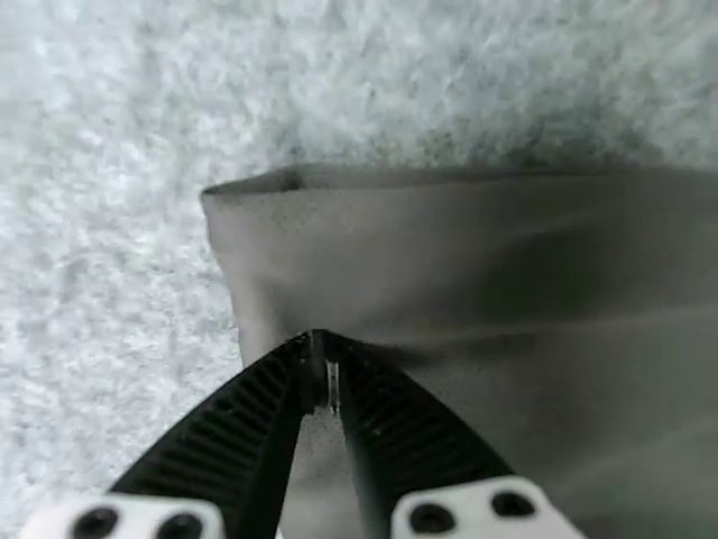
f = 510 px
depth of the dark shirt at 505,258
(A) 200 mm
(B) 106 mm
B

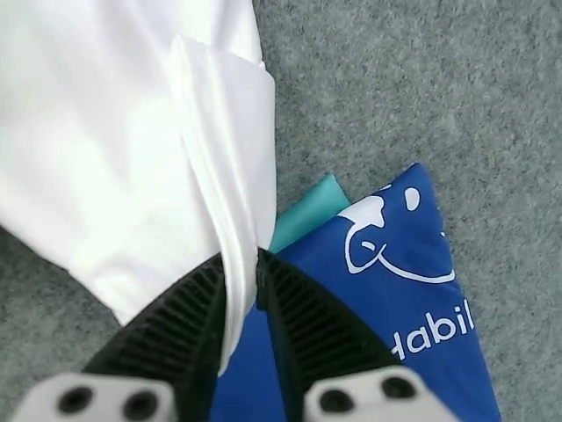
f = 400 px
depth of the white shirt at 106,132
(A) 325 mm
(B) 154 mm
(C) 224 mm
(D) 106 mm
B

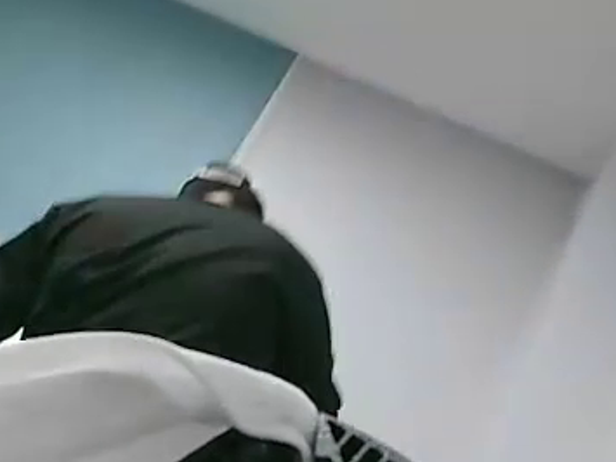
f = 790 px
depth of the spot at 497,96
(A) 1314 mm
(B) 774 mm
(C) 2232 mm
C

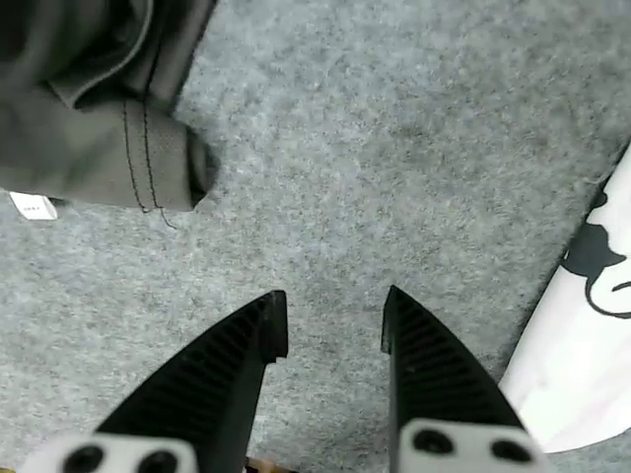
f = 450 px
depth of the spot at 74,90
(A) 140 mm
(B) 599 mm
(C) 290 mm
A

